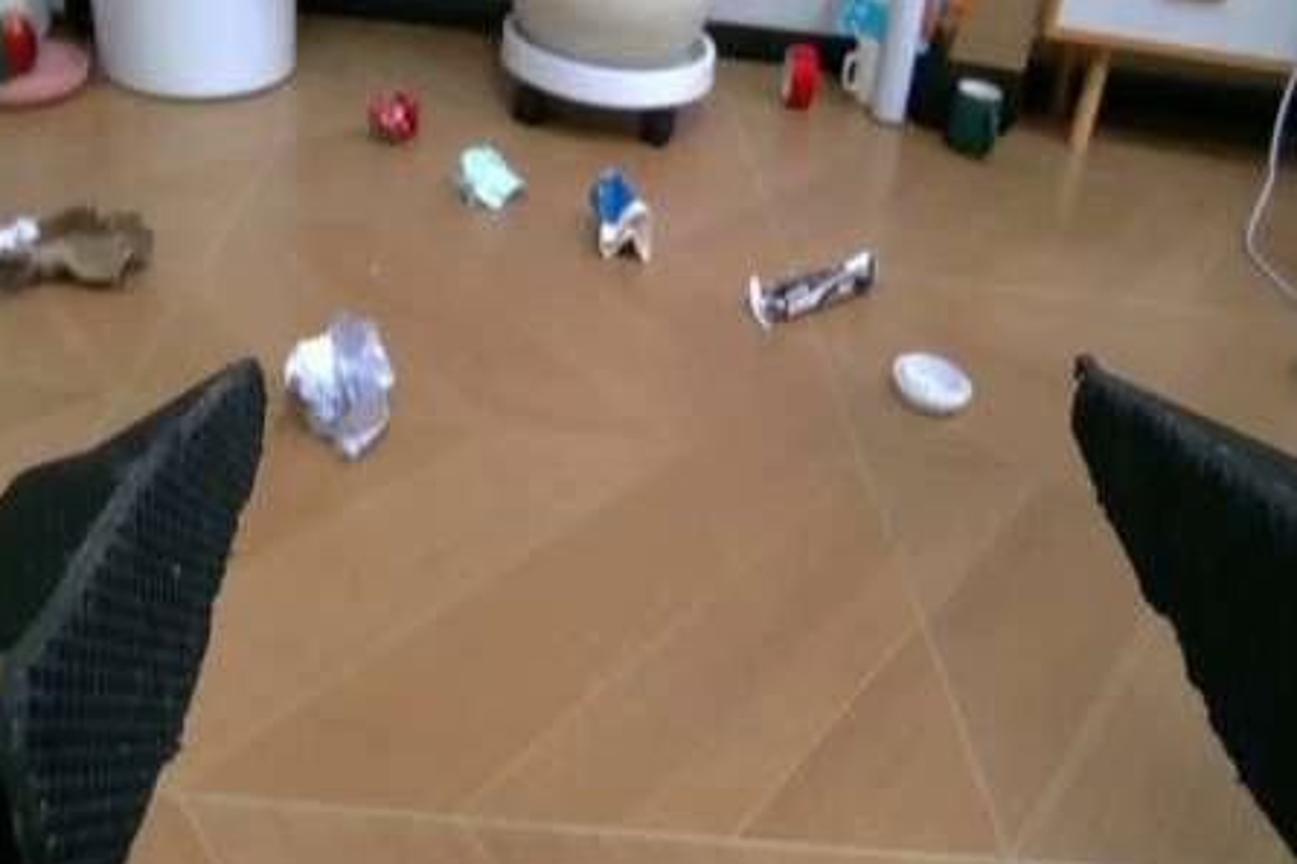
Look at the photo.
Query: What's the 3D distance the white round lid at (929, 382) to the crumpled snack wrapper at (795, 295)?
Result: Straight line: 0.191 meters.
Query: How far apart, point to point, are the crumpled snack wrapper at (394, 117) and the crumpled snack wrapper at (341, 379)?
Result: Roughly 0.668 meters.
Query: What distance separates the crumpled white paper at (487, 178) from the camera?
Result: 1.386 meters, roughly.
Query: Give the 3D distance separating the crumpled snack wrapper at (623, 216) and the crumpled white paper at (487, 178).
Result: That's roughly 0.229 meters.
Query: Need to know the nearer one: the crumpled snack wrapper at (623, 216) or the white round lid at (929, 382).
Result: The white round lid is nearer.
